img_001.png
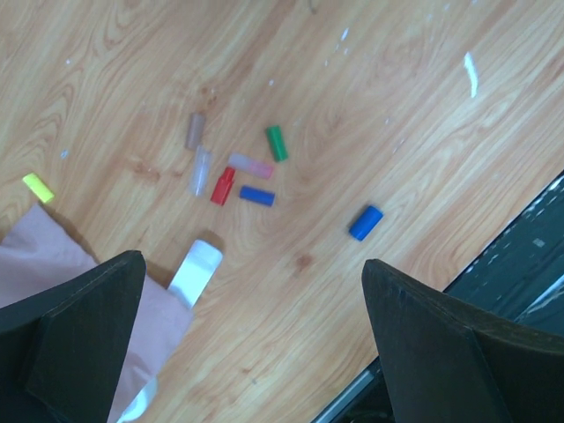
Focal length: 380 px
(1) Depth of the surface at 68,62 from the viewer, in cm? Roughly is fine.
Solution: 33
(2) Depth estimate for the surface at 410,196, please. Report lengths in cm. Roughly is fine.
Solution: 34
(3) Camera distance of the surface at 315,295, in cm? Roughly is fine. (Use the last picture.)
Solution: 36
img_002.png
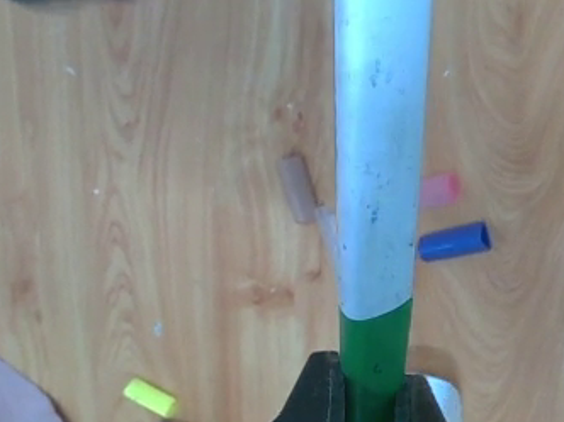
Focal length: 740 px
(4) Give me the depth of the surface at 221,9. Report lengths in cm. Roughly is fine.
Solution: 36
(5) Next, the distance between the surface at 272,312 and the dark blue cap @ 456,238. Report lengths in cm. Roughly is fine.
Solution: 11
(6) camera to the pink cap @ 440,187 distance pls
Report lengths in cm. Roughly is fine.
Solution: 31
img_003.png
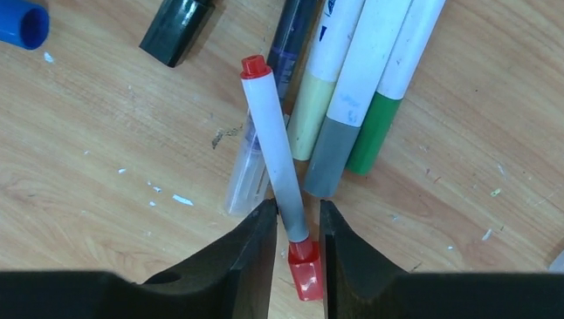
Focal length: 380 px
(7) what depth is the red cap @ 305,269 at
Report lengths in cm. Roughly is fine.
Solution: 15
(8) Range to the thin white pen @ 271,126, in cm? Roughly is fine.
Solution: 12
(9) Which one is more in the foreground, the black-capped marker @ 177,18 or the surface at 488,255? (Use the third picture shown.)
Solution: black-capped marker @ 177,18
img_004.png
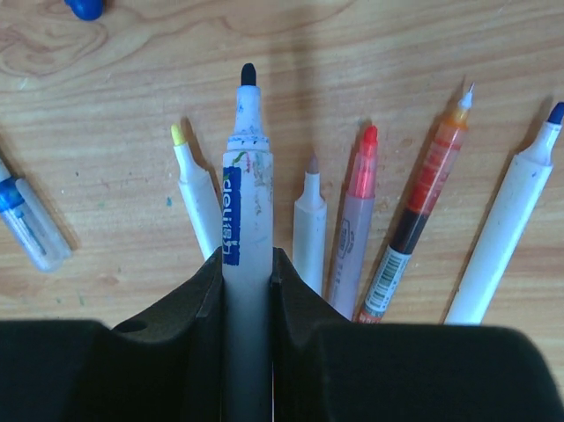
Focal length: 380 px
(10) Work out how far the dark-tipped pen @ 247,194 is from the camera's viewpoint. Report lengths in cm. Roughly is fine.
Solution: 10
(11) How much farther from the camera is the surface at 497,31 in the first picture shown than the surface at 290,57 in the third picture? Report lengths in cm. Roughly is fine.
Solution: 19
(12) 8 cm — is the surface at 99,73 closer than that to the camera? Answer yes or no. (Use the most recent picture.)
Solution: No.
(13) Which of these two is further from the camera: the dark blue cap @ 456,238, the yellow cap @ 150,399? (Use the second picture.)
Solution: yellow cap
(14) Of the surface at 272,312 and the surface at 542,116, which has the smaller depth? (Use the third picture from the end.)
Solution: surface at 542,116
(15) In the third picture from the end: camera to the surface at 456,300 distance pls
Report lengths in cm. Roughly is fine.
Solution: 32
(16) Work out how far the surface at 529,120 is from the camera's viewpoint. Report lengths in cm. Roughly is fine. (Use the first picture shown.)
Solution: 32
